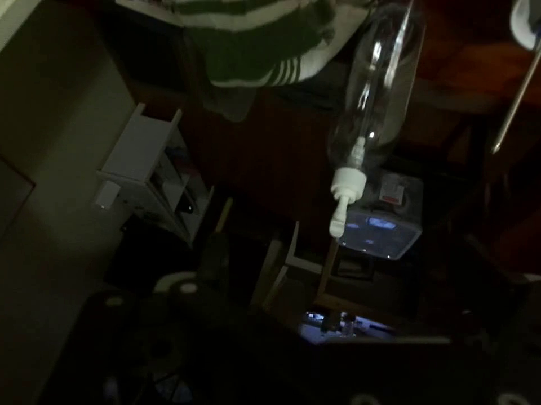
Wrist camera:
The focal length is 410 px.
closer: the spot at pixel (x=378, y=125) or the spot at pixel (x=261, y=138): The spot at pixel (x=378, y=125).
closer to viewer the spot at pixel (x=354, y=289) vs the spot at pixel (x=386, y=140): The spot at pixel (x=386, y=140).
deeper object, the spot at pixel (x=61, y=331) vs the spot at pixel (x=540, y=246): The spot at pixel (x=61, y=331).
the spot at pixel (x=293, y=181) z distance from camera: 9.8 ft.
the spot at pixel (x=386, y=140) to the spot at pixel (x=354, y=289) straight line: 12.1 ft.
